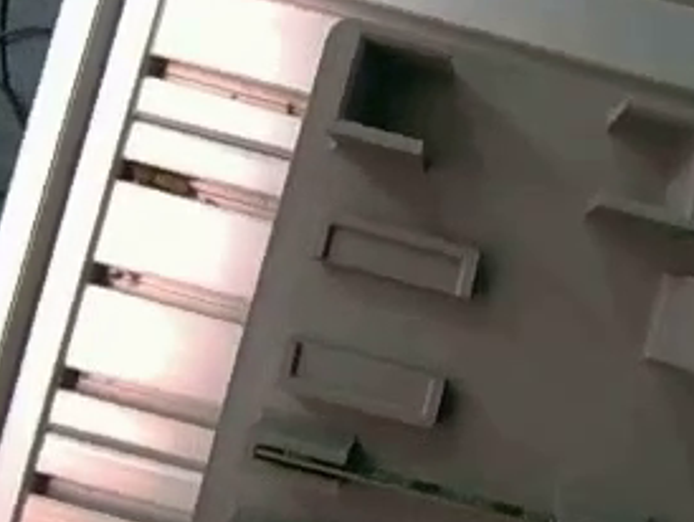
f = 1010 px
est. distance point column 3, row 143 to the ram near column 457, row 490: 1023 millimetres
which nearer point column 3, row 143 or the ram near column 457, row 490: the ram near column 457, row 490
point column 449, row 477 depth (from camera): 362 millimetres
